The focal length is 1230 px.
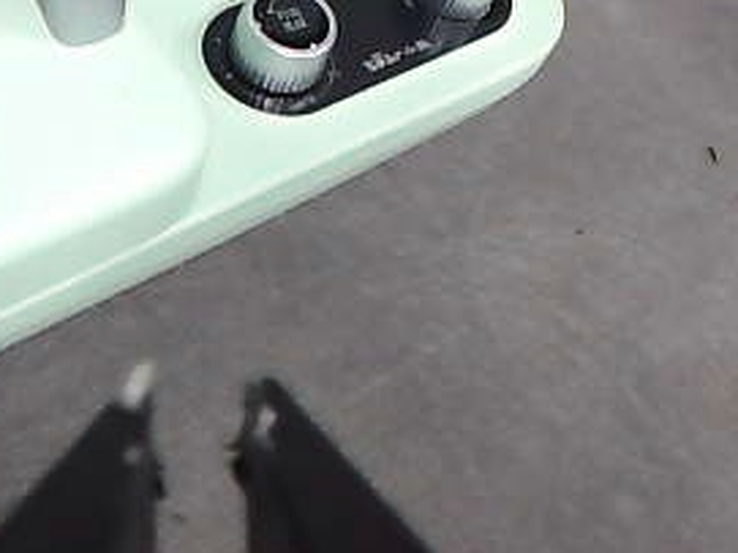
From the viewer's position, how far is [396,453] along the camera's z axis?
0.424 metres

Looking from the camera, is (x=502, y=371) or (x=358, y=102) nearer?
(x=358, y=102)

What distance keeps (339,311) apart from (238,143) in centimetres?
8.0

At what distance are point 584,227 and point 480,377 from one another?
88 millimetres

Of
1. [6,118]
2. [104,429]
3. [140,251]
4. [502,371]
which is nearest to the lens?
[104,429]

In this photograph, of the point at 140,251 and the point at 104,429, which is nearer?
the point at 104,429

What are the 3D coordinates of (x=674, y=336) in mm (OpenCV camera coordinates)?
(112, 21, 488)

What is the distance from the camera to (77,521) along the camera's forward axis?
93 mm

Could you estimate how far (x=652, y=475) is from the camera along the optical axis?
0.453 metres

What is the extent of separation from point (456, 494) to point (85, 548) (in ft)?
1.123

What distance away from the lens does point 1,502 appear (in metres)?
0.371

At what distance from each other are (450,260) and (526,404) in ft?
0.194

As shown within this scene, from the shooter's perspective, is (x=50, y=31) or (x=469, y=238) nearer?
(x=50, y=31)

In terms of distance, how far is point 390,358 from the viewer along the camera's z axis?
0.442 m

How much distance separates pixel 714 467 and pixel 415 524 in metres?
0.116

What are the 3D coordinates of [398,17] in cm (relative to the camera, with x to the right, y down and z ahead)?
(1.1, -9.3, 44.4)

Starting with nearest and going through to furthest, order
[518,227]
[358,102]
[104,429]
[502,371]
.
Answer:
1. [104,429]
2. [358,102]
3. [502,371]
4. [518,227]

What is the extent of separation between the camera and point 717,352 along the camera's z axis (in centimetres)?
49.1

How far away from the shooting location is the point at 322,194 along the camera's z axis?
1.529 feet

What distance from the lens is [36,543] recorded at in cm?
9.0

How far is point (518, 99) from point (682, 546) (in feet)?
0.611

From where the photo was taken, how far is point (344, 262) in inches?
17.92

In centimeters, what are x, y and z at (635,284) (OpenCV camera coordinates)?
(10.1, 0.2, 49.6)
